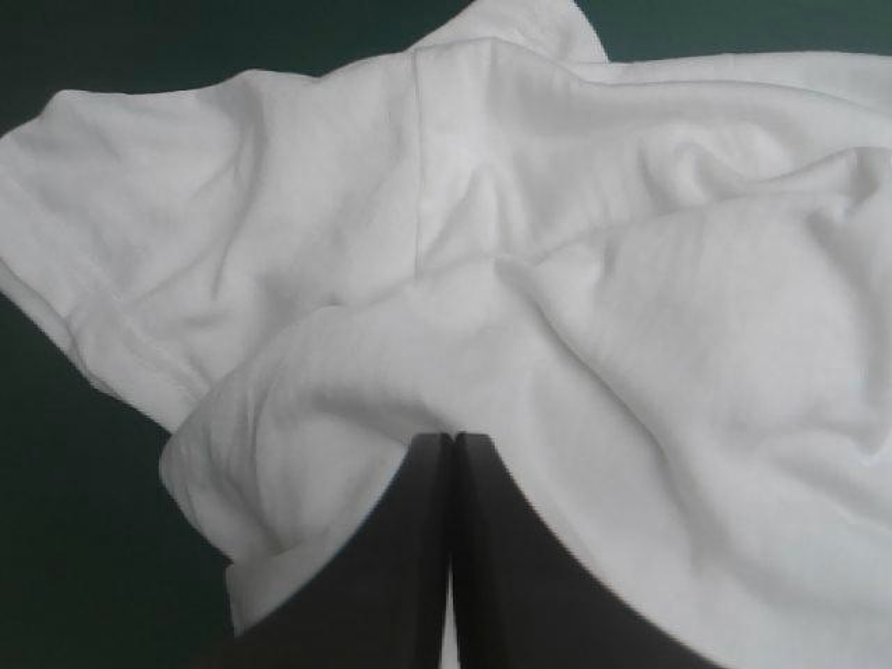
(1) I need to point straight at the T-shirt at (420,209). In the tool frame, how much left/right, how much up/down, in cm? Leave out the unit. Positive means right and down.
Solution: [-0.9, -2.9]
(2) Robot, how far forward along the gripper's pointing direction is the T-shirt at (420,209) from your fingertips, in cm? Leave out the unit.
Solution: 8.8
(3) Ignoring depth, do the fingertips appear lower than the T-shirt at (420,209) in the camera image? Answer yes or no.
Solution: yes
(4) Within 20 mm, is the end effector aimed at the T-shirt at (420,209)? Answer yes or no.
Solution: no
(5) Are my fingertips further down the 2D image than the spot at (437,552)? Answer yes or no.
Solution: no
